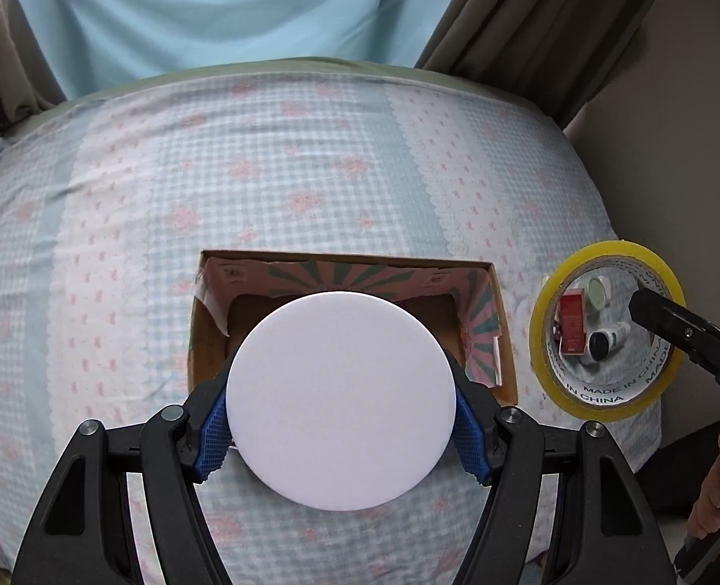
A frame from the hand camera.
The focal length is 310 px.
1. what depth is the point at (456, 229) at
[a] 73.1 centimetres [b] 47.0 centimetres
b
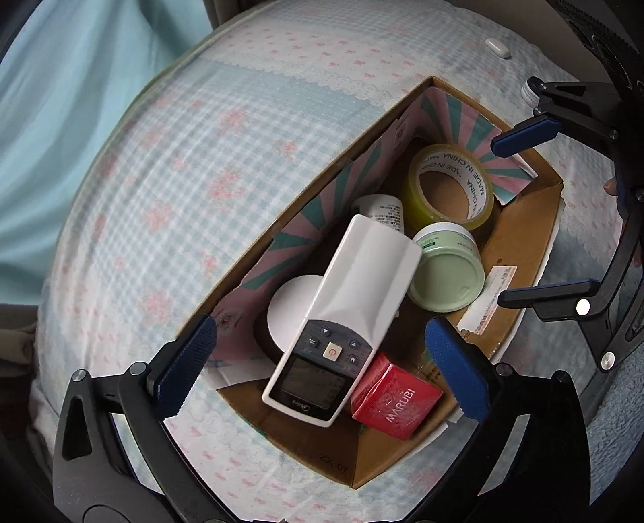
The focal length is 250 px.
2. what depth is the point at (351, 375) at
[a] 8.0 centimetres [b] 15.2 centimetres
b
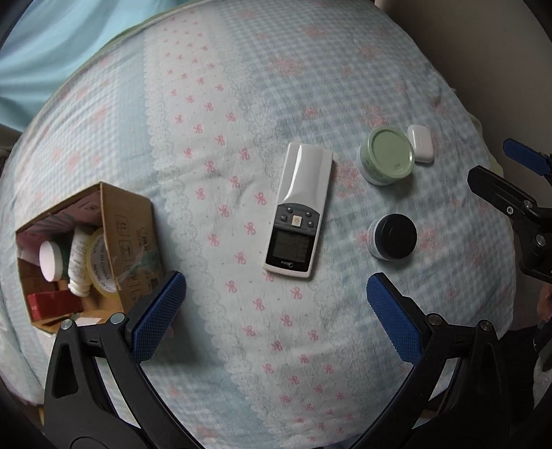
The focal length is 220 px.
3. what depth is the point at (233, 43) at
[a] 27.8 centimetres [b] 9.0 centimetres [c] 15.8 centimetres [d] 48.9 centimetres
a
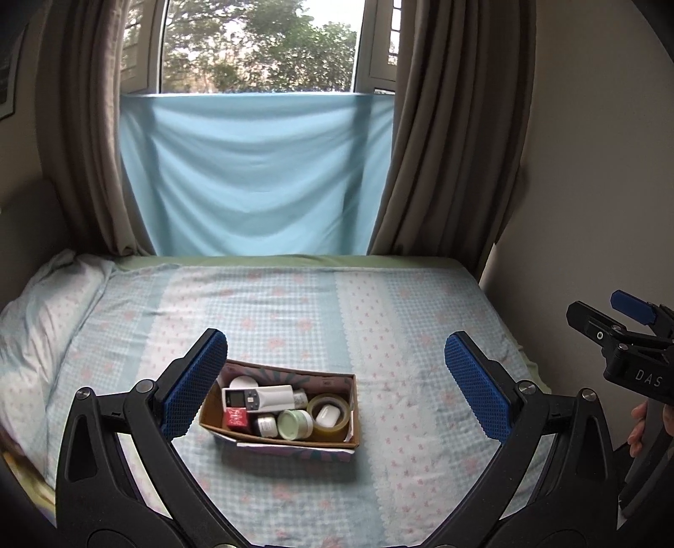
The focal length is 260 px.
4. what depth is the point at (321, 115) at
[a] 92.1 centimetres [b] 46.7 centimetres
a
